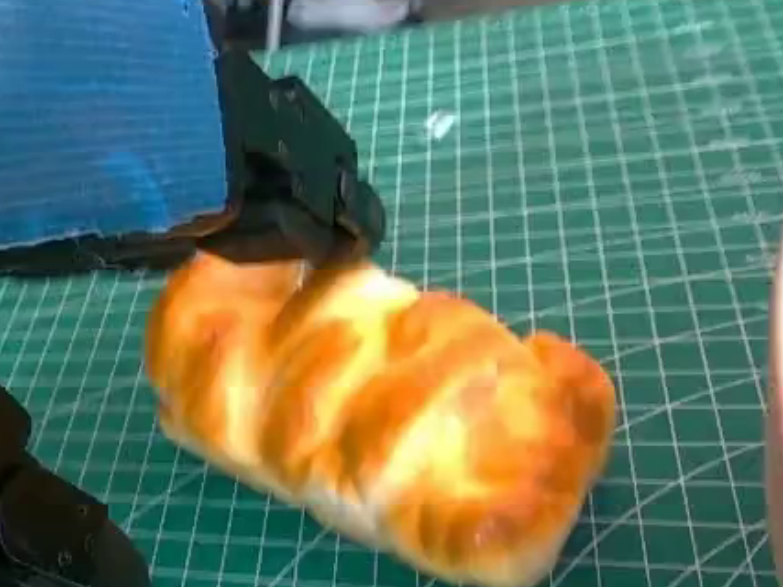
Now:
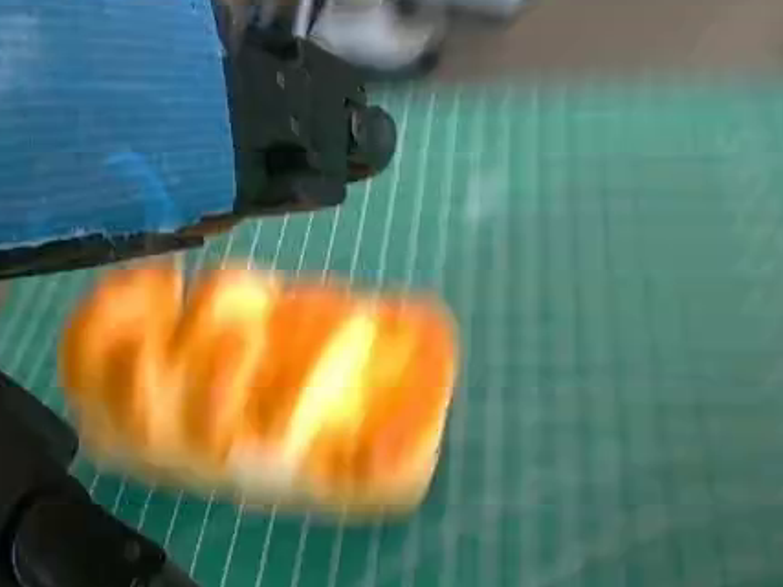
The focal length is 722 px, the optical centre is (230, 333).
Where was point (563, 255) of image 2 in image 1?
[524, 170]
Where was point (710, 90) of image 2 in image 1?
out of view
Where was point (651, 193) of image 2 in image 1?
[611, 98]
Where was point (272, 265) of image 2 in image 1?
hidden
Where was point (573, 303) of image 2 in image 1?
[535, 215]
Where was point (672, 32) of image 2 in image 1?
out of view
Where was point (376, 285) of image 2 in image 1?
hidden
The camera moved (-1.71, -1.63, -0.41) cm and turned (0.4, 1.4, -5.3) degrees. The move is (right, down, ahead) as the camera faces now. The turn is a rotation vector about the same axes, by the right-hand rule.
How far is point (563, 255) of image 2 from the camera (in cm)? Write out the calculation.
Same point in image 1: (524, 170)
Lens distortion: small
Corrected for the turn = (524, 170) rotated by (-0.4, -1.4, 5.3) degrees = (517, 204)
Parallax in y = 204 − 255 = -51 px
Pixels from centre = 204 − 333 = -129 px
Depth = (focal length × move down − pixels from centre × move ahead) / parallax = (722 × (-1.63) − (-129) × (-0.41)) / (-51) = (-1176.86 − 52.89) / (-51) = -1229.75 / (-51) = 24.1 cm
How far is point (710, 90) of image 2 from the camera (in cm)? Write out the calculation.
Same point in image 1: out of view, so can't triangulate
Depth ≈ 26.7 cm
